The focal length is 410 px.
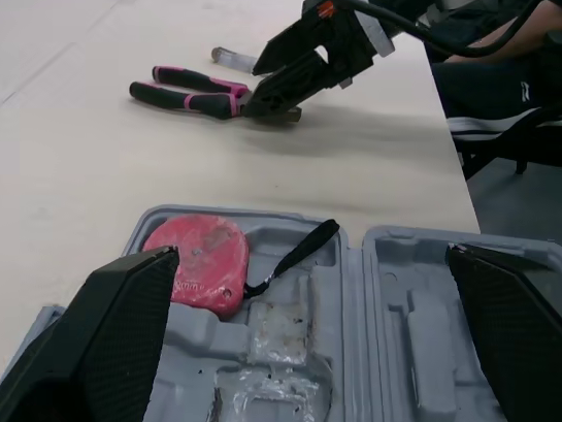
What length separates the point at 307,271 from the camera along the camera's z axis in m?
0.225

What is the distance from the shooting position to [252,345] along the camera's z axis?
191 millimetres

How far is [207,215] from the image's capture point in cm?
24.0

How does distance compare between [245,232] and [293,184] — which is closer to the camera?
[245,232]

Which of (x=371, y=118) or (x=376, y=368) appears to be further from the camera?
(x=371, y=118)

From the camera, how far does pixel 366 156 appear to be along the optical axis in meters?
0.312

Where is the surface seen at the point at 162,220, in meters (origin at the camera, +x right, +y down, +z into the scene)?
(-0.073, 0.006, 0.248)

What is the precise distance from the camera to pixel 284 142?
32.4 centimetres

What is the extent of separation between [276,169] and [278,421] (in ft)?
0.585

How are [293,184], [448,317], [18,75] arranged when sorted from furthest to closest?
[18,75] → [293,184] → [448,317]

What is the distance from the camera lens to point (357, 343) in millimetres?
188

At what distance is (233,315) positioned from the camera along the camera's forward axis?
206mm

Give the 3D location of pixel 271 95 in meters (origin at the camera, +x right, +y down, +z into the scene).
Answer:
(-0.008, -0.090, 0.321)

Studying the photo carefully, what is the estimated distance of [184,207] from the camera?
0.819 ft

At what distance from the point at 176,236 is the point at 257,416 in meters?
0.106

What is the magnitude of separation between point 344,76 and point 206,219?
148mm

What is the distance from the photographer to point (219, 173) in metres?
0.297

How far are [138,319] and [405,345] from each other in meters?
0.151

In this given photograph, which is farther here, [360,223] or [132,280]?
[360,223]

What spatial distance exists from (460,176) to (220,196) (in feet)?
0.580

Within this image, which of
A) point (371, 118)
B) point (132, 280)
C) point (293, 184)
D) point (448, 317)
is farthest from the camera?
point (371, 118)

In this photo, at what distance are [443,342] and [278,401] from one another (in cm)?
8.2

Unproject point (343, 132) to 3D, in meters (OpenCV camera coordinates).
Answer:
(0.051, -0.064, 0.334)
